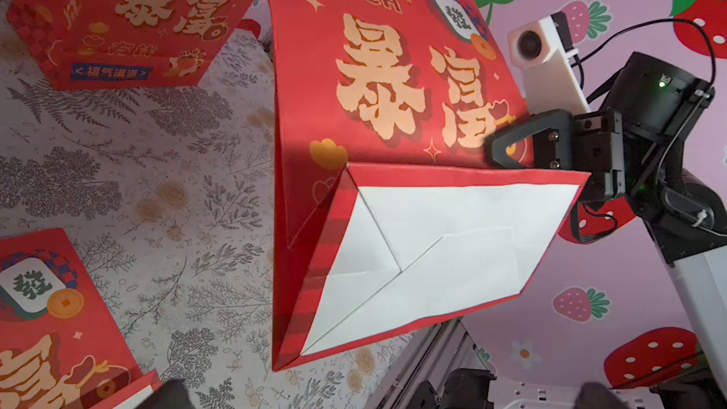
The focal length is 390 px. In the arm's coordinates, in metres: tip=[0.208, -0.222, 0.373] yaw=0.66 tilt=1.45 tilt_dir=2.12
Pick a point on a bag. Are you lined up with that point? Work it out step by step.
Bag: at (394, 85)
Spot straight below the gripper: below the picture
Offset right in the picture ≈ -0.004 m
Offset up in the picture ≈ 0.160 m
Picture right, in the arm's axes = (cos(yaw), sin(yaw)) = (cos(0.66), sin(0.66)) = (0.790, 0.613)
Picture up, in the arm's axes = (-sin(yaw), cos(yaw)) = (-0.613, 0.790)
Move = offset right · picture right + offset up · picture up = -0.004 · (0.790, 0.613) + 0.160 · (-0.613, 0.790) = (-0.101, 0.124) m
Goal = tip + move = (0.208, -0.222) + (-0.101, 0.124) = (0.107, -0.098) m
Length of the move = √((-0.101)² + 0.124²) = 0.160 m
Lined up (within 0.02 m)? 0.160 ≥ 0.02, so no
